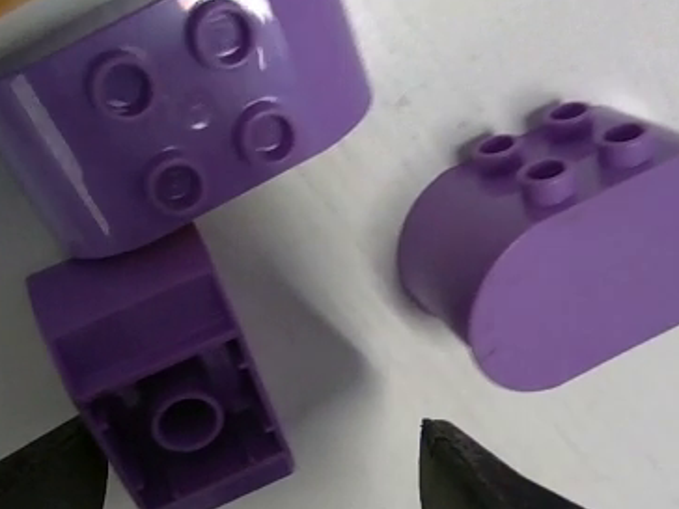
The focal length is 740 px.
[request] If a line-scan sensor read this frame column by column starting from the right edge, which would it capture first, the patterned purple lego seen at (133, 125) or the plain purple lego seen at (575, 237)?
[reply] The plain purple lego
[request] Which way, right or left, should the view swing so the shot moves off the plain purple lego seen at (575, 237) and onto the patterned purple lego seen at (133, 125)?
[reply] Left
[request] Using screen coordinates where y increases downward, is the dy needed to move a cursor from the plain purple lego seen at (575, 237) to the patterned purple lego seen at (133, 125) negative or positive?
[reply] Negative
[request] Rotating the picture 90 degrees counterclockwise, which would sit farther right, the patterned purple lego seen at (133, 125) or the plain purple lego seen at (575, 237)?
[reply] The plain purple lego
